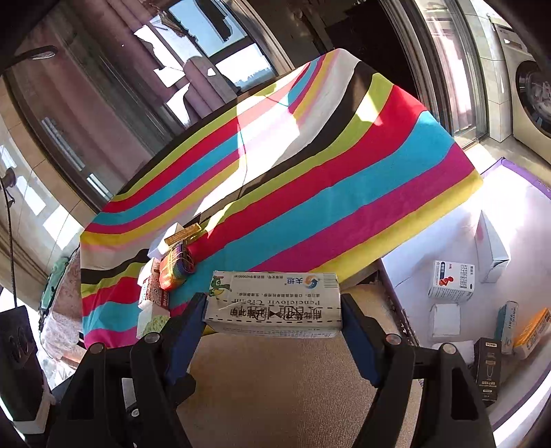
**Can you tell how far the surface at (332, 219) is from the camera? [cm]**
About 22.6cm.

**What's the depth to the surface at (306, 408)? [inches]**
About 4.1in.

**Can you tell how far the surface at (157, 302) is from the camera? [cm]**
About 25.8cm.

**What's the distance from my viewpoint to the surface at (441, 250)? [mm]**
About 246mm.

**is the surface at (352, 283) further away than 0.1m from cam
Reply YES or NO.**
YES.

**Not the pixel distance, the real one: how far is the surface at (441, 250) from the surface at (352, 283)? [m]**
About 0.183m.

